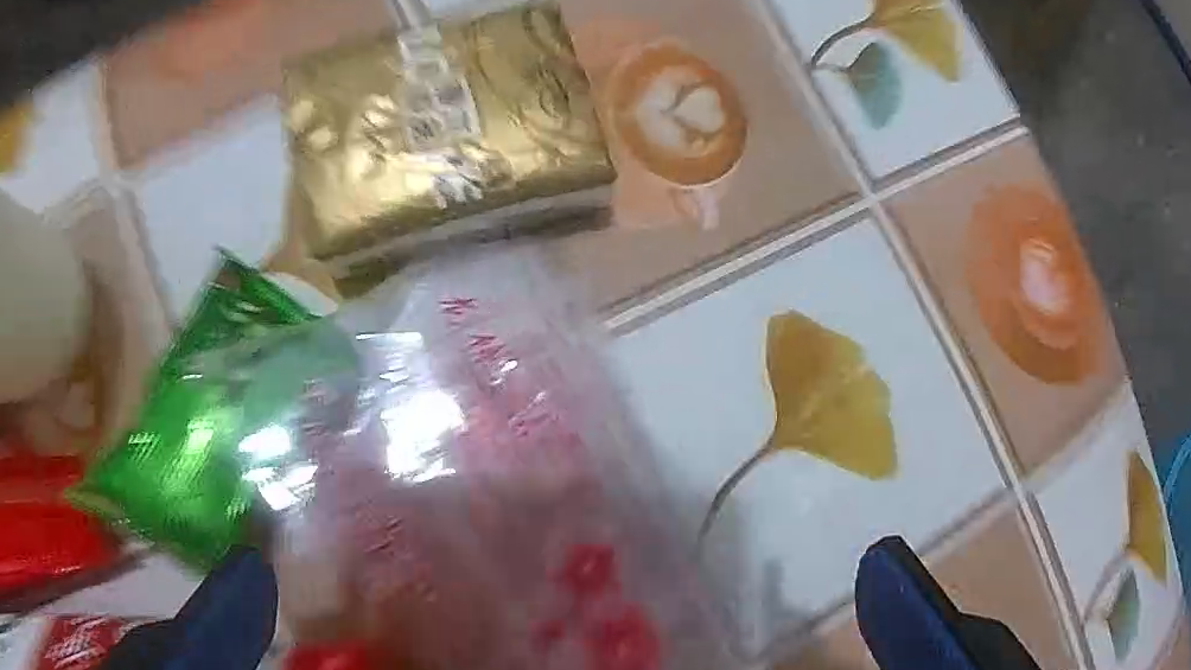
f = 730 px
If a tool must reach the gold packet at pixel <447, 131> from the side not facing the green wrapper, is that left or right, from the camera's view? right
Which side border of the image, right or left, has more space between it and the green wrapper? right
